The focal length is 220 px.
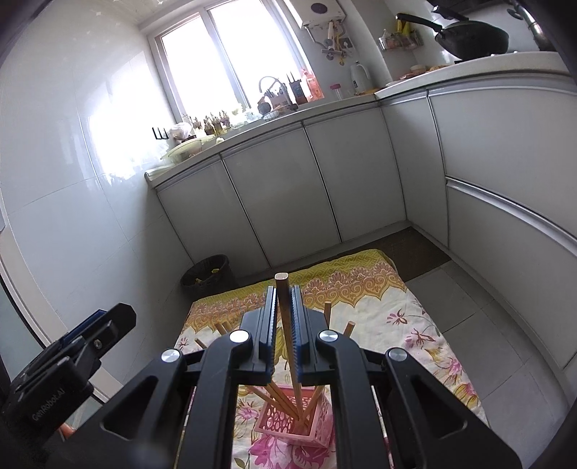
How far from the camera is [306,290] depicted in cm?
56.6

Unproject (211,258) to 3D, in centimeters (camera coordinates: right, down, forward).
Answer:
(-37.8, 10.2, 110.2)

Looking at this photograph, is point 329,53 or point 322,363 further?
point 329,53

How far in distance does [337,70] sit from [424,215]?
45.98 inches

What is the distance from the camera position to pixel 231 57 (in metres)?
1.27

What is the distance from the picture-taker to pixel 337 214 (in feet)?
3.60

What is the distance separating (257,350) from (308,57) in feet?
5.72

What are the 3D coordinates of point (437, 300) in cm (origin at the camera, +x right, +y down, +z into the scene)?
(59.1, 24.0, 68.9)

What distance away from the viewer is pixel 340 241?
1.16 metres

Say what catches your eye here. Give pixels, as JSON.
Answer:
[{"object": "pink basket", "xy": [317, 429]}]

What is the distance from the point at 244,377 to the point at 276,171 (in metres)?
1.00

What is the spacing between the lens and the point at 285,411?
237mm

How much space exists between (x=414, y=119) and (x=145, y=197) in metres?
1.24

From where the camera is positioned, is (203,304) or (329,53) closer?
(203,304)

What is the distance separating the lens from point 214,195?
3.379 ft

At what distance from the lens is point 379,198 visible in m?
1.07

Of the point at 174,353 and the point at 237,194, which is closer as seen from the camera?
the point at 174,353

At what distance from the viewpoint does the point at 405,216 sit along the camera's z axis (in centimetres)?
111.9
